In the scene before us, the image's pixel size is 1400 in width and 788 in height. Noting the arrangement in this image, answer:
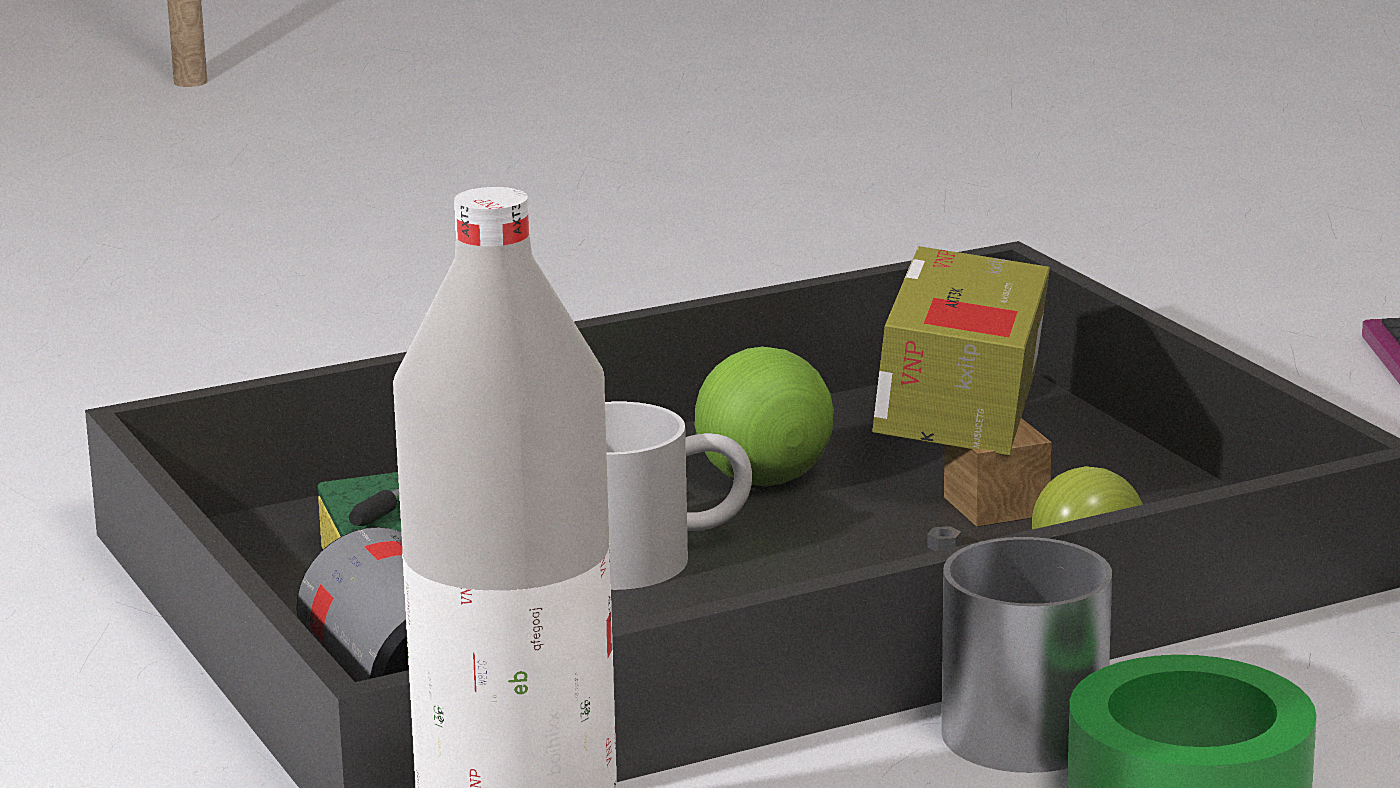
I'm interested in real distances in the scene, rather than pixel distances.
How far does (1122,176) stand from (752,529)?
0.715 metres

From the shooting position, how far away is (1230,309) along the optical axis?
2.054 m

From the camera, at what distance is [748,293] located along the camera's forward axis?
1873 mm

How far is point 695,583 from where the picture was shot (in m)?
1.657

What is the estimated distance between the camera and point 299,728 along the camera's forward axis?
56.69 inches

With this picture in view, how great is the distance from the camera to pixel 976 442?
170.8cm

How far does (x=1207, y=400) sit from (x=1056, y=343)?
15.9 centimetres

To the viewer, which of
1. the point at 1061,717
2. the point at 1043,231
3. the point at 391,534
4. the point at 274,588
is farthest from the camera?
the point at 1043,231

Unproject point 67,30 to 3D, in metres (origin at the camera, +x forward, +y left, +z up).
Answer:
(2.799, 0.567, 0.326)

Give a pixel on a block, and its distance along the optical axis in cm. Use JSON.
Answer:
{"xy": [998, 478], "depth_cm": 171.5}

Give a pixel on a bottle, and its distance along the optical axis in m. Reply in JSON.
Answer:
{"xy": [505, 522], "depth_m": 1.278}

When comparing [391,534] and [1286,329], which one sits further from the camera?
[1286,329]

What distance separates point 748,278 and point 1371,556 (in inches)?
24.22

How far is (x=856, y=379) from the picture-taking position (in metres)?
1.920

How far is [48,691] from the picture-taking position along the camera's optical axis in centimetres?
155.7

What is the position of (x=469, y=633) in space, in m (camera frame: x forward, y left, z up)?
(1.299, 0.096, -0.100)

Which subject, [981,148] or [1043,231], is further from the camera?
[981,148]

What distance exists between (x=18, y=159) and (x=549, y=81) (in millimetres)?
451

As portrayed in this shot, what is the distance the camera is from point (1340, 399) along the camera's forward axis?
189.9 cm
